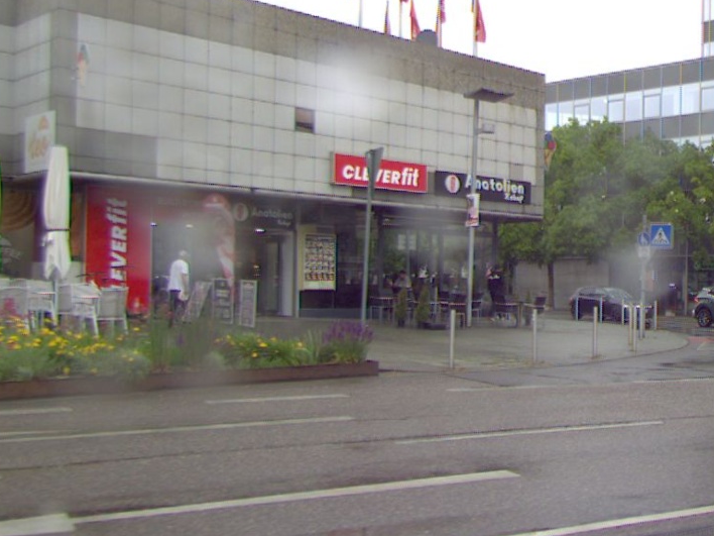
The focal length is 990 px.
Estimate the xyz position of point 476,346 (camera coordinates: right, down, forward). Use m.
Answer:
(2.16, 1.37, 17.96)

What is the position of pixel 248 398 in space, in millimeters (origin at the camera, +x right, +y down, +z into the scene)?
(-1103, 1349, 11291)

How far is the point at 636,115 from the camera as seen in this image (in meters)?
25.7

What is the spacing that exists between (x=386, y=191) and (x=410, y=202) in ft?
6.24

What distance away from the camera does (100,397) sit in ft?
37.9

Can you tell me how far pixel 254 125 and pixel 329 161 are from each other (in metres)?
2.21

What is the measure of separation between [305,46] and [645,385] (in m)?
17.1

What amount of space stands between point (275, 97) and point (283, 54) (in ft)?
3.69

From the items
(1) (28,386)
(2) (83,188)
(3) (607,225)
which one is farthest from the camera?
(3) (607,225)

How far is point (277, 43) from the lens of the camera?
26.6m

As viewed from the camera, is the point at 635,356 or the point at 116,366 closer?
the point at 116,366

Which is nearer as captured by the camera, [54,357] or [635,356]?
[54,357]

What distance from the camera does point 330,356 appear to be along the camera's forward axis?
563 inches

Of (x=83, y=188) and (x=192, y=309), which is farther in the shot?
(x=83, y=188)

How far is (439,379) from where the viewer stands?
13067 mm

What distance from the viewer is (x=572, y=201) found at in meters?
59.8

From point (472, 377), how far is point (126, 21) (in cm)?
1459

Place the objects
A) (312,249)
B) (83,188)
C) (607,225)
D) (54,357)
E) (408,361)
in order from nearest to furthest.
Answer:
(54,357) → (408,361) → (83,188) → (312,249) → (607,225)

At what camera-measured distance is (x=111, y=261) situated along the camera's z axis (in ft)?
83.1

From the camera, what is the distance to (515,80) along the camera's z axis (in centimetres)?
3186

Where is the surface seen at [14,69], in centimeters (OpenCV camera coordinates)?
(-747, -431, 2511)

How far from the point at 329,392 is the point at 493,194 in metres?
20.2

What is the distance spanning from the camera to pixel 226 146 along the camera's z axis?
25.8m
